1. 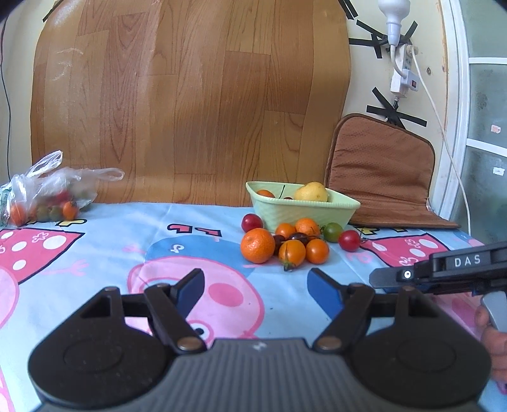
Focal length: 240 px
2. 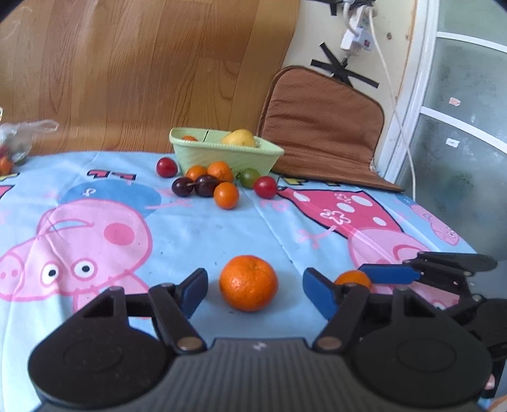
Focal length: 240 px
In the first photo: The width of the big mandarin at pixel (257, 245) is 3.8 centimetres.
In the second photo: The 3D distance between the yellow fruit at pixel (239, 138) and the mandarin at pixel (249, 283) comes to 32.0 centimetres.
